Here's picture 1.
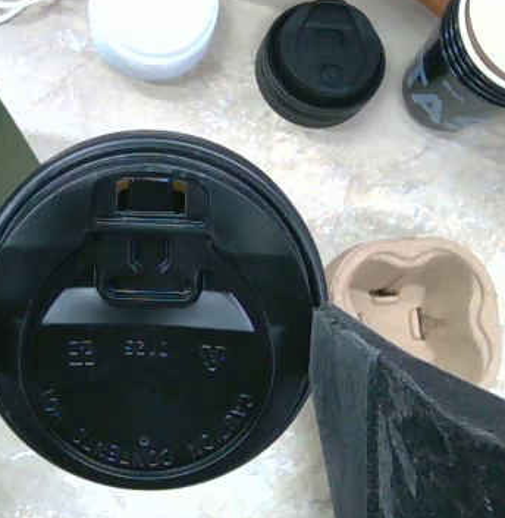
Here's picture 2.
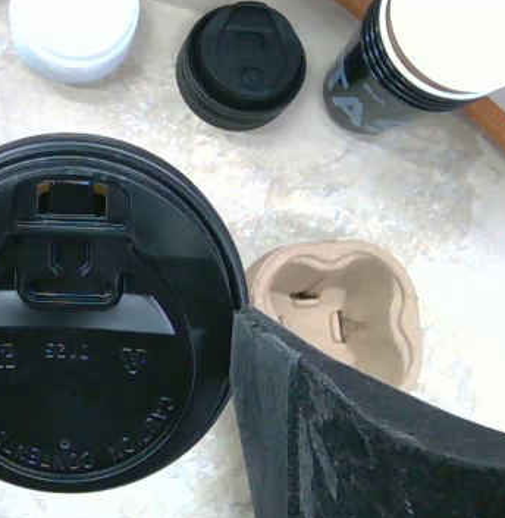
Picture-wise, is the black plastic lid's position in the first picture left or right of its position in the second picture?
Right.
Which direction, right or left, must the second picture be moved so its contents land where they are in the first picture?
Right.
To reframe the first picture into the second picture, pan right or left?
Right.
